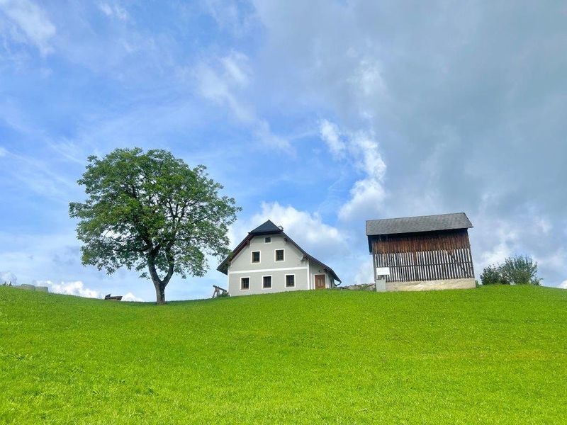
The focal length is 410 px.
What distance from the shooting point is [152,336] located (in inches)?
891

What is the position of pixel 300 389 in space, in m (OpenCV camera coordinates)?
(0.65, 6.60, 15.17)

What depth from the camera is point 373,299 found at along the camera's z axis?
1367 inches

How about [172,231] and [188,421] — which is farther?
[172,231]

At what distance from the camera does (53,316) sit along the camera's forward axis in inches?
1010

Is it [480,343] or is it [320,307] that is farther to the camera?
[320,307]

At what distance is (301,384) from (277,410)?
3508 mm

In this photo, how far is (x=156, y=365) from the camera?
57.2 feet

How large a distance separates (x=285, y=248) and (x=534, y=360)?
33087 millimetres

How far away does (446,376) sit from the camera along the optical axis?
16484mm

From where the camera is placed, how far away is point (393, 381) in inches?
634

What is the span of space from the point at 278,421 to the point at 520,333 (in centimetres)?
1799

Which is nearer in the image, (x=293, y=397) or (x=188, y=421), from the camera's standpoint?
(x=188, y=421)

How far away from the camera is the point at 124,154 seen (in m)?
42.2

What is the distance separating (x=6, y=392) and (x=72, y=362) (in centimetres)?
418

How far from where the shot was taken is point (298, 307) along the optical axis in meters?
31.9

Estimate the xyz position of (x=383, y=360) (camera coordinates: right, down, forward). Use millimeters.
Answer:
(4778, 7041, 19453)

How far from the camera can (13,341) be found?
18625 millimetres

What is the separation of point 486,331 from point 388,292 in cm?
1622

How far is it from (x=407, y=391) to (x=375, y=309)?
53.5 feet

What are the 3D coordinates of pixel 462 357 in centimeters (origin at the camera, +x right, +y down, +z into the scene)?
(860, 696, 1961)

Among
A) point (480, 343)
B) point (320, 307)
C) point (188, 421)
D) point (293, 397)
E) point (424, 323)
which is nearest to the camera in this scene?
point (188, 421)

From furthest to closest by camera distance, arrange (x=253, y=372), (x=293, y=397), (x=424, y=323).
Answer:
(x=424, y=323) > (x=253, y=372) > (x=293, y=397)
